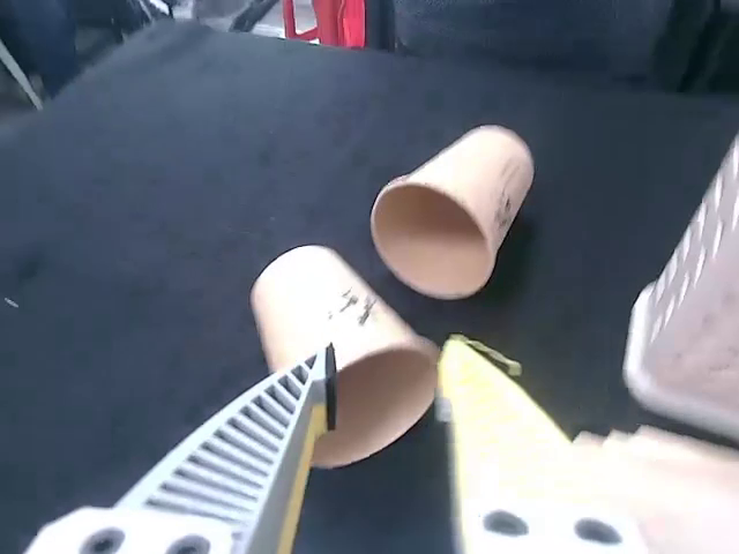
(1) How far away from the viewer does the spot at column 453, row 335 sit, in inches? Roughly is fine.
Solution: The distance from the camera to the spot at column 453, row 335 is 11 in.
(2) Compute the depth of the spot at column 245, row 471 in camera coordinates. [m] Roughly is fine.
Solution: In camera coordinates, the spot at column 245, row 471 has a depth of 0.09 m.
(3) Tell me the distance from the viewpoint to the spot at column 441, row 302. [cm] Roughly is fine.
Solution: The distance from the camera to the spot at column 441, row 302 is 29 cm.
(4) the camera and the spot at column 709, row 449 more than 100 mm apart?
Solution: Yep.
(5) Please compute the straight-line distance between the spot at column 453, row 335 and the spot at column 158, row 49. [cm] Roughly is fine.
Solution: The vector from the spot at column 453, row 335 to the spot at column 158, row 49 has a length of 38 cm.
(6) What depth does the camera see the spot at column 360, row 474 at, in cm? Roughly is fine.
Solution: From the lens, the spot at column 360, row 474 is about 24 cm away.
